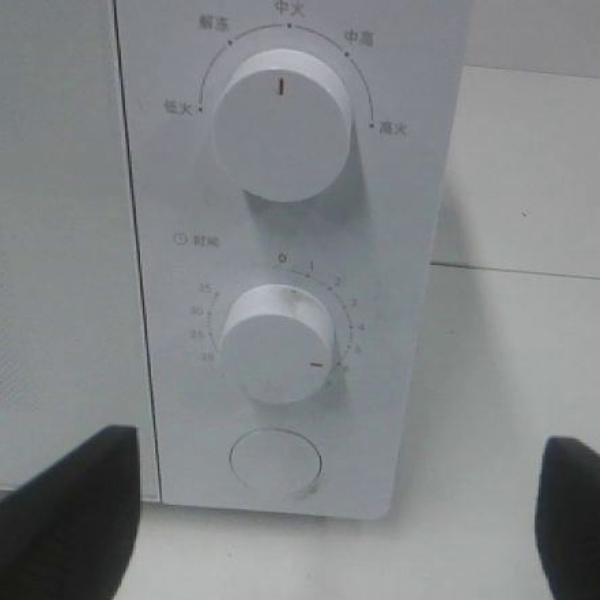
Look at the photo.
jaw tips to the round button forward along the tool axis: 4.9 inches
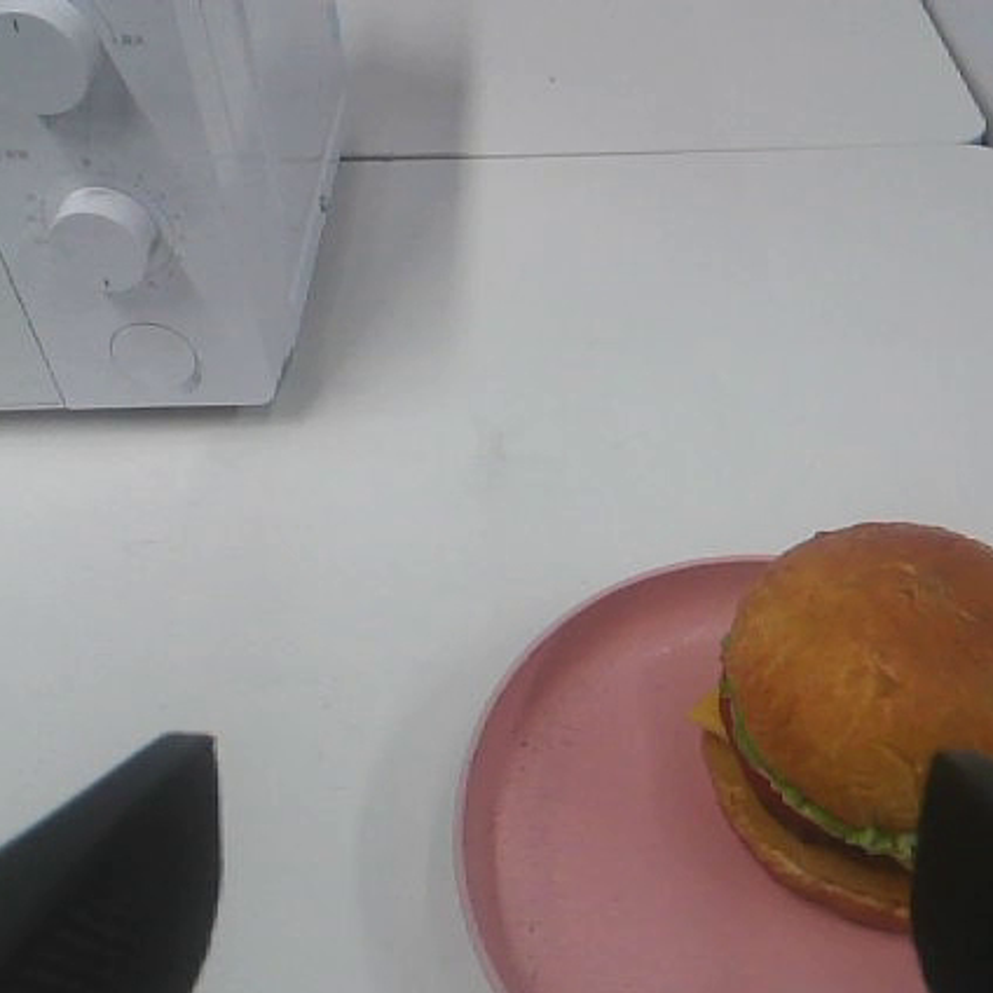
jaw tips to the round pink plate seen at [605, 916] forward along the tool axis: 7.7 inches
